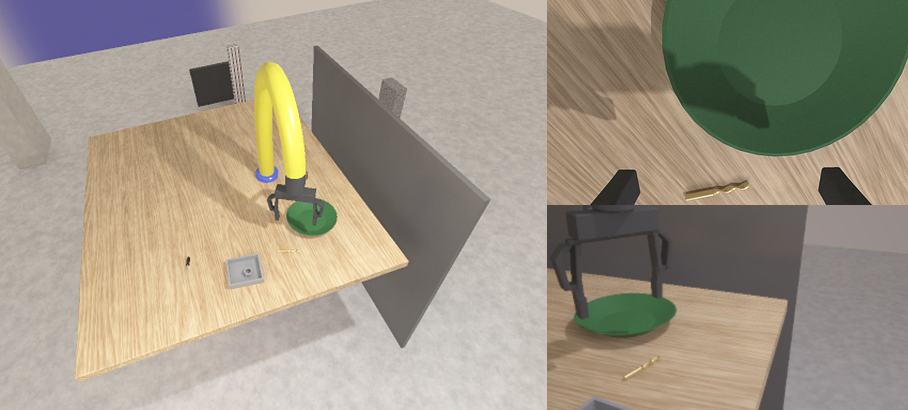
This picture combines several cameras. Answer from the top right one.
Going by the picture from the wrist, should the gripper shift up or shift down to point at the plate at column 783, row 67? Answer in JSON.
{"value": "up"}
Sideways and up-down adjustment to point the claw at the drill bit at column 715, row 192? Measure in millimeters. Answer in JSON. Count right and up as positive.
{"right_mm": -13, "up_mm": -71}
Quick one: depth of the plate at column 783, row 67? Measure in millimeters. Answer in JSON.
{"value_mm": 169}
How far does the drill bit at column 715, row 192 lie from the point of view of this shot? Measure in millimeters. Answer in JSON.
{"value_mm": 211}
